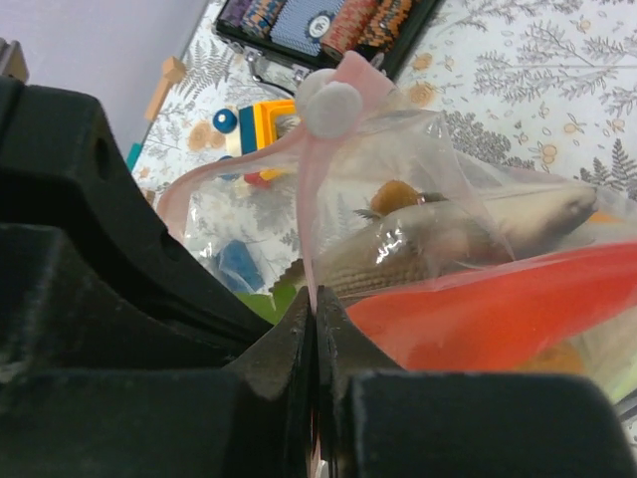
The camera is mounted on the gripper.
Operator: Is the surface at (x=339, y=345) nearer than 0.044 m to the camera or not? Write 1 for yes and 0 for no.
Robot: 0
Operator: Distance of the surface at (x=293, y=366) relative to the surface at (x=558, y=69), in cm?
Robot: 41 cm
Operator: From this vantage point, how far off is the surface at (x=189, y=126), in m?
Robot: 0.63 m
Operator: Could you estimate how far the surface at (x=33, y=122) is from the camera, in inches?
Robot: 3 in
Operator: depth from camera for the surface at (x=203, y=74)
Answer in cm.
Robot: 64 cm
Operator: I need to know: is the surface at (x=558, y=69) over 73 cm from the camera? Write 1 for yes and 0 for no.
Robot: 0
